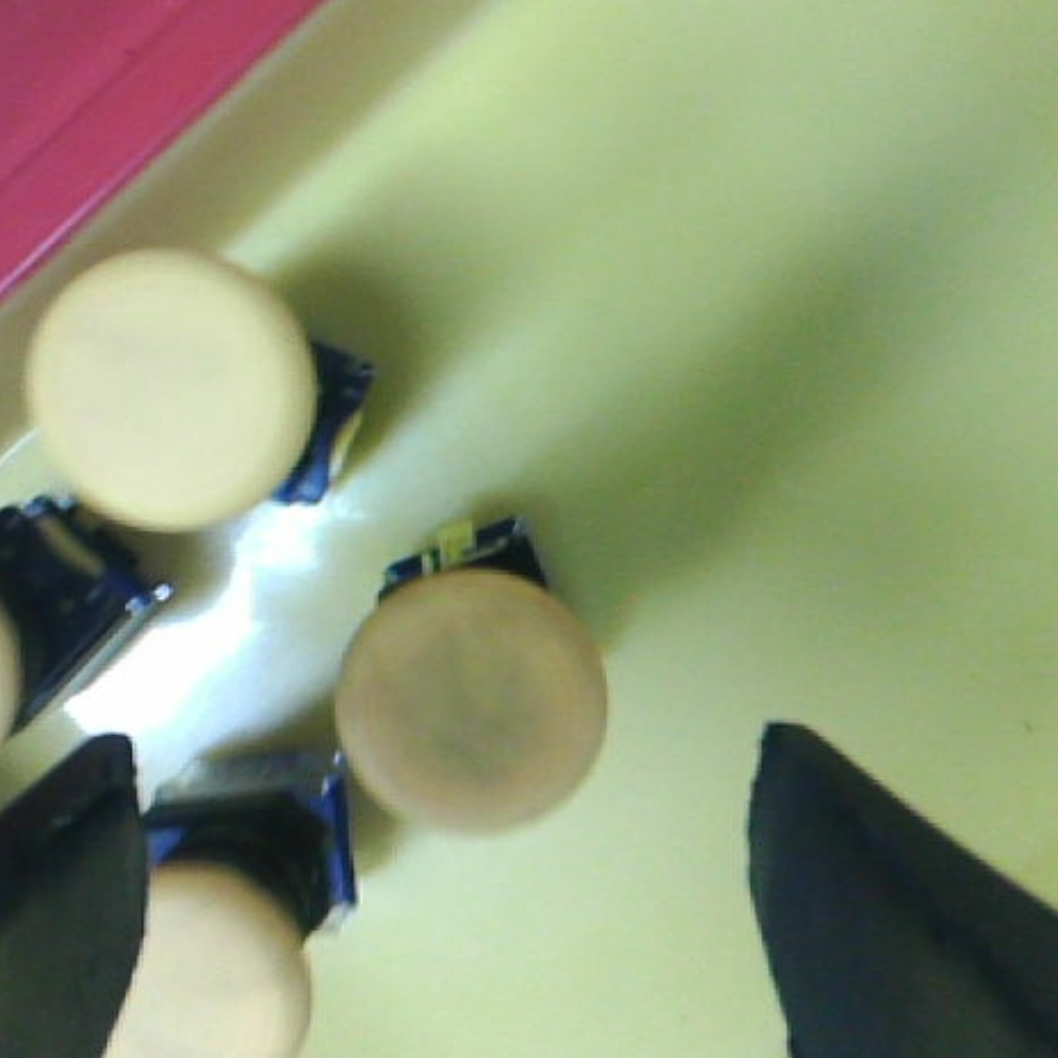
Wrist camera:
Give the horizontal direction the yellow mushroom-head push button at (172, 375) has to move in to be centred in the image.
right
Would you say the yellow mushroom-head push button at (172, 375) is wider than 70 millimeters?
no
